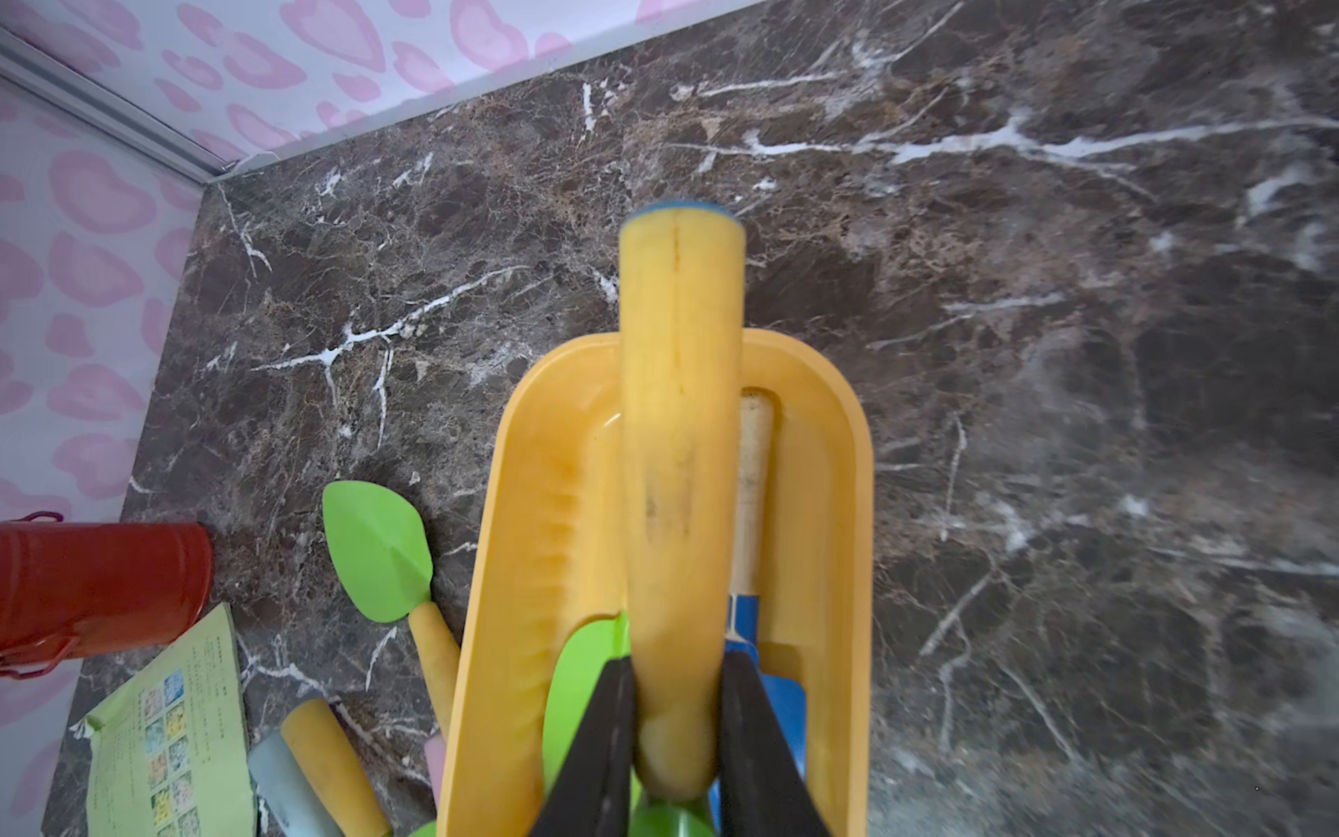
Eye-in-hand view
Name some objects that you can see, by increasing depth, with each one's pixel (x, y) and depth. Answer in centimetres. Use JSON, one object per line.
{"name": "blue toy shovel", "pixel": [787, 699], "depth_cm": 20.0}
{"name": "green toy shovel", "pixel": [581, 660], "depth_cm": 24.4}
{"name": "yellow plastic tray", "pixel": [549, 560], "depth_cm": 24.5}
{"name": "green toy shovel", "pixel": [381, 556], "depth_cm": 31.0}
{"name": "green paper card", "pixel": [169, 745], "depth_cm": 35.6}

